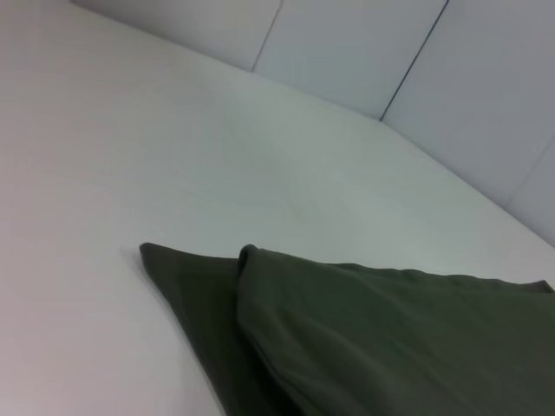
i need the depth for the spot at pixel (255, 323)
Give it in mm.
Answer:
279 mm
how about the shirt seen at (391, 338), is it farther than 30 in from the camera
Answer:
No
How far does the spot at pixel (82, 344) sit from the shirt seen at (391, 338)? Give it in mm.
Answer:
211 mm
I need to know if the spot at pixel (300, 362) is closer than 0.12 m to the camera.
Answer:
No
